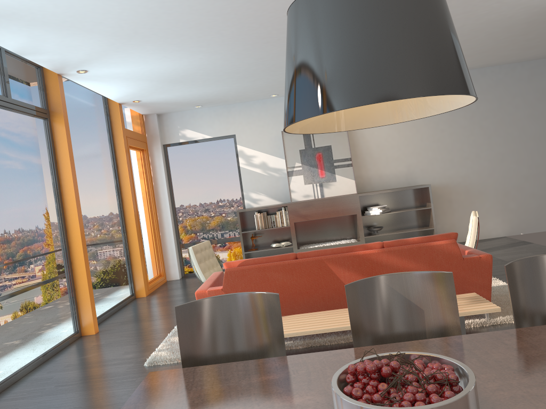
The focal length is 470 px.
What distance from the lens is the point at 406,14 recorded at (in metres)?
1.18

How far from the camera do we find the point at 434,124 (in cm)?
877

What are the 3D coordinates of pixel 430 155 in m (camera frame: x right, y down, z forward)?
(2.93, -0.83, 8.78)

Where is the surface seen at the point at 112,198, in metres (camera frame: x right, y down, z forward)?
(-2.48, -0.02, 7.28)

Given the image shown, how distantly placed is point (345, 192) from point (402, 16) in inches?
291

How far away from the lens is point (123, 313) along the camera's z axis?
6.62m

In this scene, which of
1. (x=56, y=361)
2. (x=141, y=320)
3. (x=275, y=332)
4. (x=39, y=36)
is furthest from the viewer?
(x=141, y=320)

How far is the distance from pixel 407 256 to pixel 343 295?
0.64 metres

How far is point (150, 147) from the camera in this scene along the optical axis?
8885mm

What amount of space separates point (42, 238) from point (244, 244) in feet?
12.7

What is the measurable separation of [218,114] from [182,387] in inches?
296

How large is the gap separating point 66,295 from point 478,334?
15.9 feet

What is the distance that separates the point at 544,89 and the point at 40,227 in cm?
861

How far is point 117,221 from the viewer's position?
7.35 m

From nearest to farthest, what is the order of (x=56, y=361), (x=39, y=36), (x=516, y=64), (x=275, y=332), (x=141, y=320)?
1. (x=275, y=332)
2. (x=39, y=36)
3. (x=56, y=361)
4. (x=141, y=320)
5. (x=516, y=64)

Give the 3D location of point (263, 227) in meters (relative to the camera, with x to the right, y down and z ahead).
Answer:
(-0.16, 0.48, 8.30)

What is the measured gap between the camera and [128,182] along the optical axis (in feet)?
24.9

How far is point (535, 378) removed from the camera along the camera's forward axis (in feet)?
4.99

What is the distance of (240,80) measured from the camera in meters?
7.14

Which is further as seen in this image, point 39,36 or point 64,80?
point 64,80

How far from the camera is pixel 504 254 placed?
7093mm
